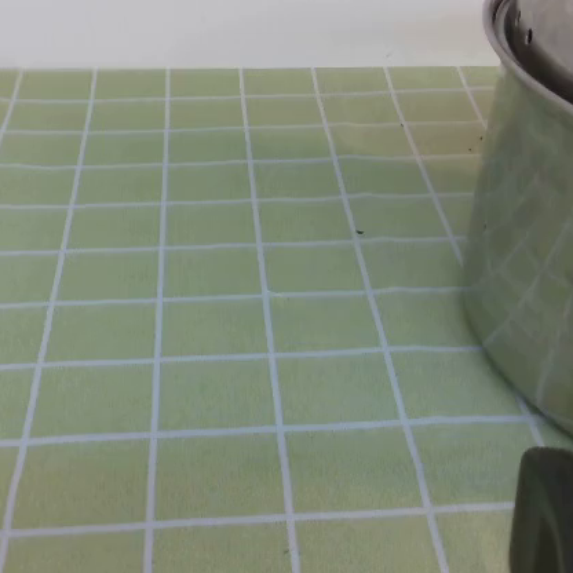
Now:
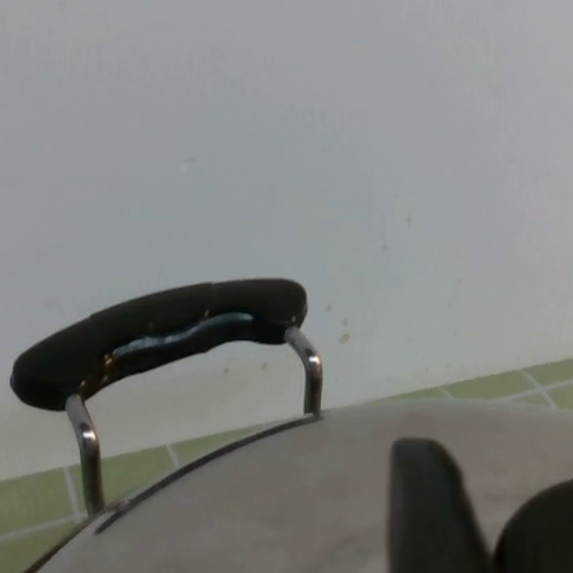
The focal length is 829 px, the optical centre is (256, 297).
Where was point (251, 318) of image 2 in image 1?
out of view
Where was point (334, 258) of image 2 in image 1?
out of view
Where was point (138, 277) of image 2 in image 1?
out of view
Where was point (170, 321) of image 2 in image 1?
out of view
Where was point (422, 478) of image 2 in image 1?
on the gripper
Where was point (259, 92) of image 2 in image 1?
out of view
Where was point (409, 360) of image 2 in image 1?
out of view
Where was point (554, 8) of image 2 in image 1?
out of view
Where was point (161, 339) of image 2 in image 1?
out of view
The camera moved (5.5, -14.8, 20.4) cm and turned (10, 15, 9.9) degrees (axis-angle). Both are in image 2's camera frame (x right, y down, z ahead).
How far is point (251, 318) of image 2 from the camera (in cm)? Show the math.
Same point in image 1: out of view, so can't triangulate
Depth ≈ 23.6 cm
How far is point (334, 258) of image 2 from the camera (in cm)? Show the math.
Same point in image 1: out of view, so can't triangulate
Depth ≈ 40.1 cm
